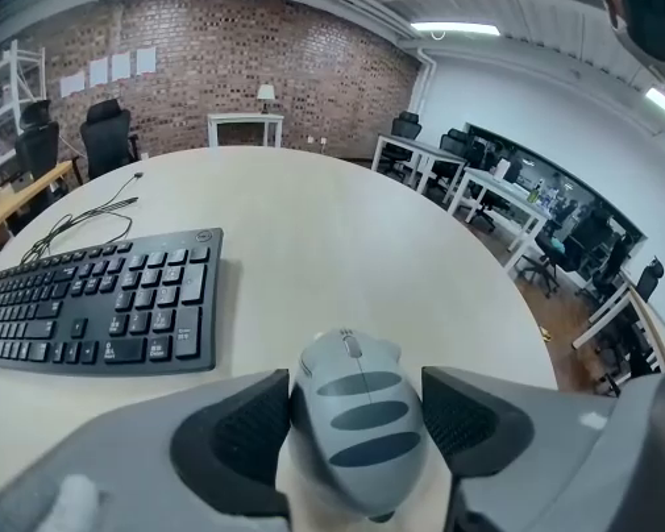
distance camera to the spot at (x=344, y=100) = 106.7in
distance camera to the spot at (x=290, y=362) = 4.8in
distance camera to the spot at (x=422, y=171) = 129.3in
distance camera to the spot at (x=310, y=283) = 7.1in
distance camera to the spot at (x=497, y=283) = 8.6in
